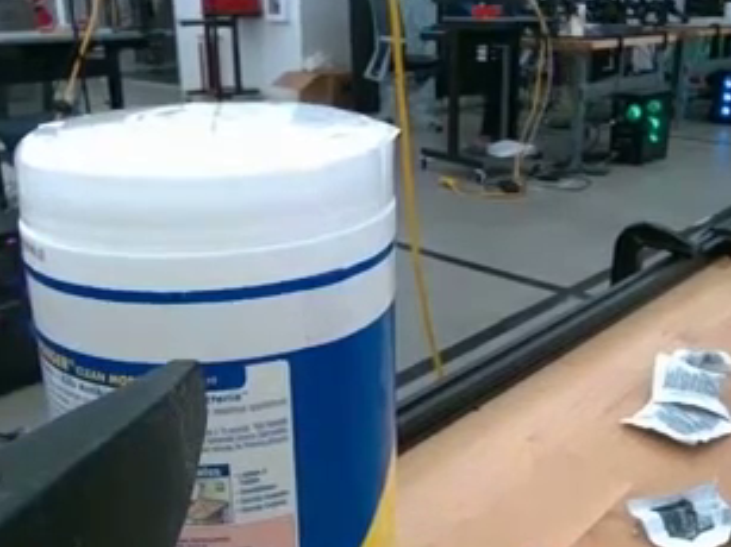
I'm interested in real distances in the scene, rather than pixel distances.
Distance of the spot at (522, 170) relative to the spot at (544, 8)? 97.0cm
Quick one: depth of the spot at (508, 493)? 39.9cm
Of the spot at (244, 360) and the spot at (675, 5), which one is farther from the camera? the spot at (675, 5)
